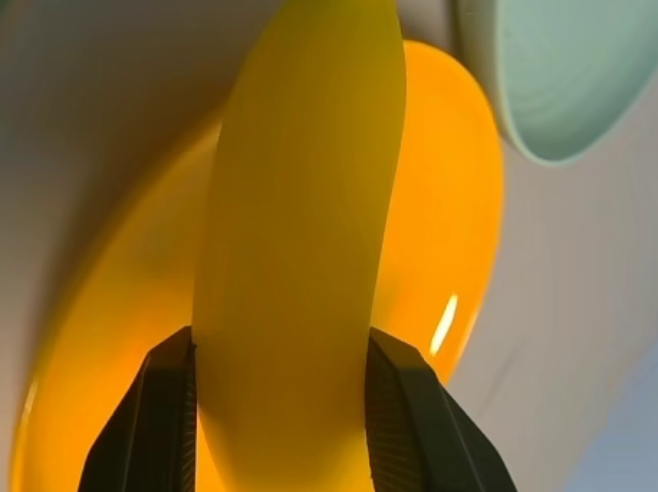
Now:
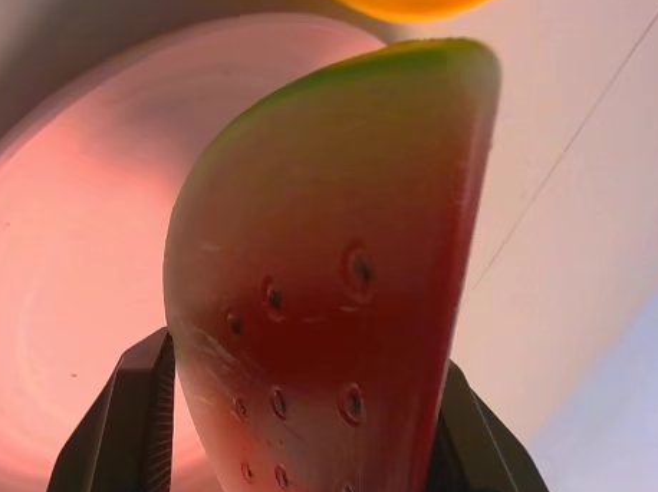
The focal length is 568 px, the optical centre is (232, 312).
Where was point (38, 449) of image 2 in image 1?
out of view
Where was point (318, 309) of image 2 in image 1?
moved
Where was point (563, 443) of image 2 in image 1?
out of view
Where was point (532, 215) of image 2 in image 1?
out of view
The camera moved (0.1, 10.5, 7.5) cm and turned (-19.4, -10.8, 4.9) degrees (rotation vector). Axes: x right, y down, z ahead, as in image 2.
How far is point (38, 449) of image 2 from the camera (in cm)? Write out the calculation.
In image 1: out of view, so can't triangulate
Depth ~ 19.8 cm
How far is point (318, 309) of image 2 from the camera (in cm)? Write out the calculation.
In image 1: it moved, so can't triangulate
Depth ~ 8.4 cm
